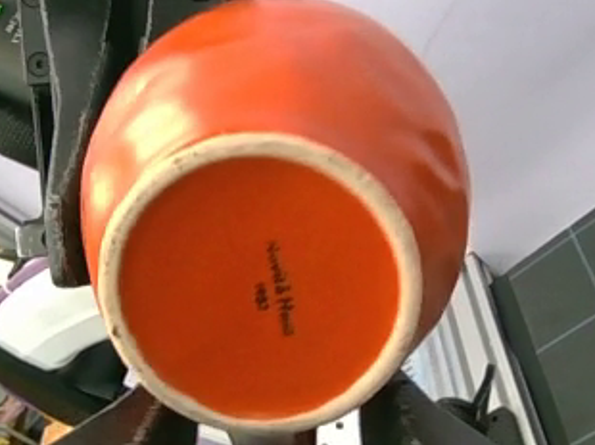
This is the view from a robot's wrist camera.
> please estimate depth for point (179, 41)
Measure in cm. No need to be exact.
The depth is 11 cm.
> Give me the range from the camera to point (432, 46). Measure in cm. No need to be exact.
Close to 68 cm.
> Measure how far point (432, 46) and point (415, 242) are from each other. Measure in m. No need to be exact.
It comes to 0.62 m.
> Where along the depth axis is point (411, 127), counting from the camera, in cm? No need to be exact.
Close to 10 cm.
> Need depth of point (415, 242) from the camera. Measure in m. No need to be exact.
Roughly 0.09 m.
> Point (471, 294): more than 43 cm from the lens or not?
yes
